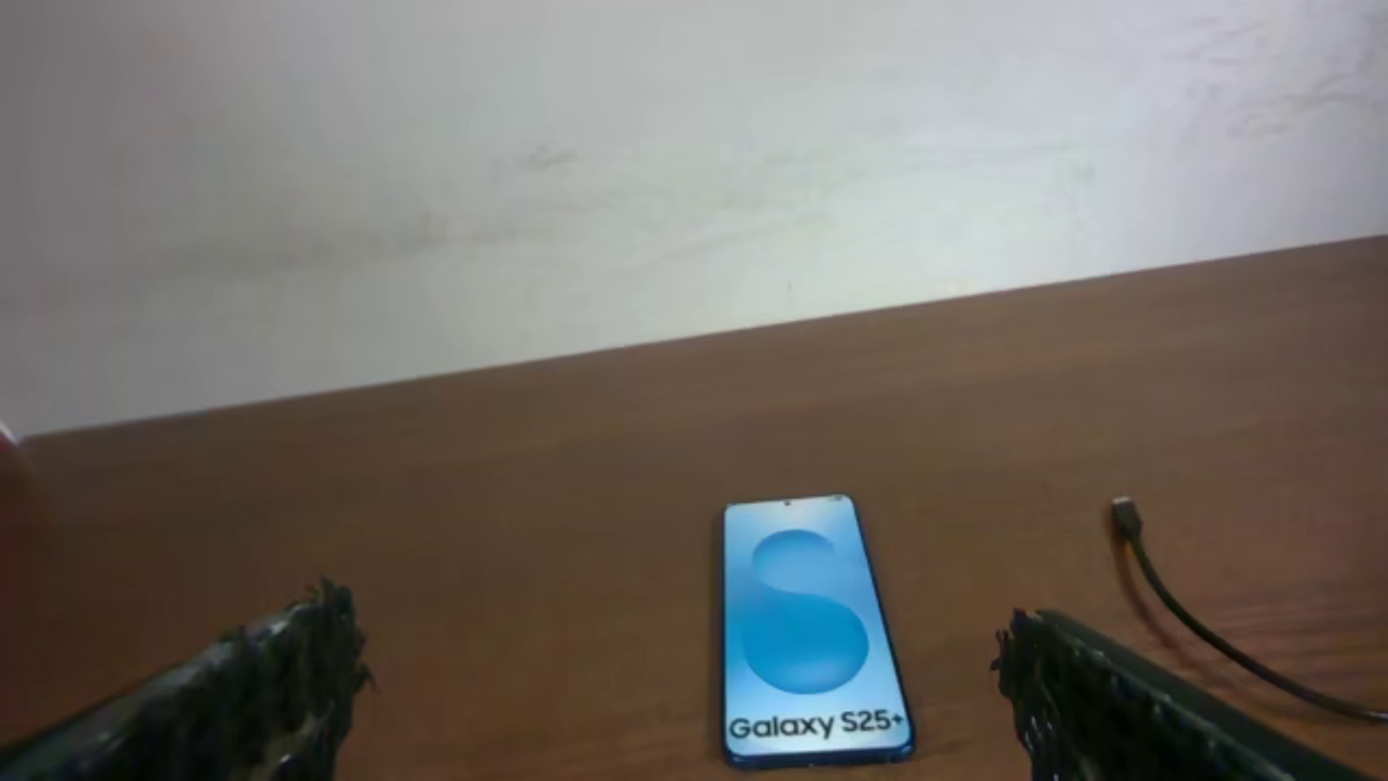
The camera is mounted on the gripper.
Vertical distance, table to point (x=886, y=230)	7.2 cm
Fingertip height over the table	18.7 cm
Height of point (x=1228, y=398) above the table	0.0 cm
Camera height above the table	26.2 cm
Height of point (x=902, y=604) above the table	0.0 cm
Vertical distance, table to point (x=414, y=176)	17.1 cm
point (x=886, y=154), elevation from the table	13.6 cm
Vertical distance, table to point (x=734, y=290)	3.8 cm
